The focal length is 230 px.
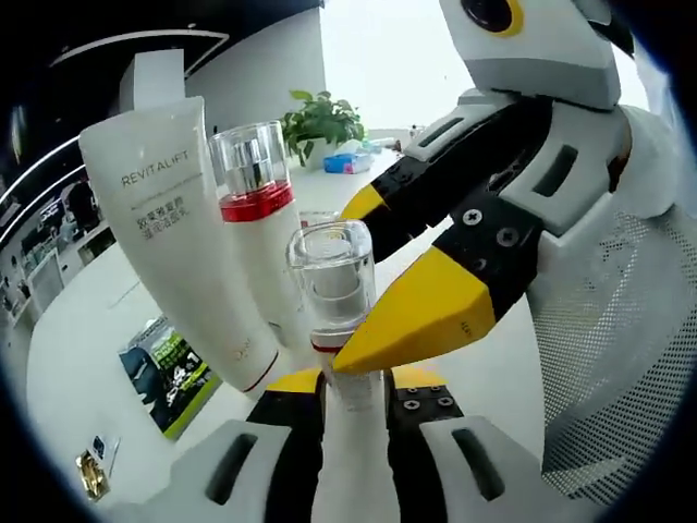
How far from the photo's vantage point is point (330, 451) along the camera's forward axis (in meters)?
0.108

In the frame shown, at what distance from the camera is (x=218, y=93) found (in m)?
2.221

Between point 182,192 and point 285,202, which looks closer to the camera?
point 182,192

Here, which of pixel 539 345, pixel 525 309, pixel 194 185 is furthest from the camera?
pixel 525 309

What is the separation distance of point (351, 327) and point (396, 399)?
34 millimetres

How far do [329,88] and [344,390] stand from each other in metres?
2.708

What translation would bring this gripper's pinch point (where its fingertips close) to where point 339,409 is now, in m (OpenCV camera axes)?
(-0.007, 0.050, 0.010)

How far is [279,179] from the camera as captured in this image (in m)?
0.118

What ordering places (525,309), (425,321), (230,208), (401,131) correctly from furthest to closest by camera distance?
(401,131), (525,309), (230,208), (425,321)

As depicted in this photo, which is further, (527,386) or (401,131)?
(401,131)

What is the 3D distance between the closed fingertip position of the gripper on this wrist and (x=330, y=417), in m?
0.056

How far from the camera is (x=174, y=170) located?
6.5cm

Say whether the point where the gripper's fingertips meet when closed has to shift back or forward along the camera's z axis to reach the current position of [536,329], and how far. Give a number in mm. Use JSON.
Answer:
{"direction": "forward", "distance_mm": 33}

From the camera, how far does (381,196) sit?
8.9 centimetres

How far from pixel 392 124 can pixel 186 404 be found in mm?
2496

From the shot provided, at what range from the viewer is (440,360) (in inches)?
6.28

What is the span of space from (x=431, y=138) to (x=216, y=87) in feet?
12.490

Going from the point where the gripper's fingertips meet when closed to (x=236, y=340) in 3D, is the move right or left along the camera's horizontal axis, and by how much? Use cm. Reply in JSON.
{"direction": "left", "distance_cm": 5.7}

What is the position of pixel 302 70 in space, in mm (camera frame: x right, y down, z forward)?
(-563, -2136, 1877)

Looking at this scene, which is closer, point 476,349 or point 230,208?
point 230,208

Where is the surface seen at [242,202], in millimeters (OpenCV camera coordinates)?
(-56, -30, 106)

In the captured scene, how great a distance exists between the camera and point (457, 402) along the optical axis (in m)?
0.127

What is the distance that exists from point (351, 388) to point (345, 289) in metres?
0.058

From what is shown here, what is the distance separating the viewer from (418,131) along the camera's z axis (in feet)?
4.139

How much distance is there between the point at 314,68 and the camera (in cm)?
184.0

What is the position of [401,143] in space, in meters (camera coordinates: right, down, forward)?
(0.253, -0.615, 1.072)

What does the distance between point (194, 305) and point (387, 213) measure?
91mm
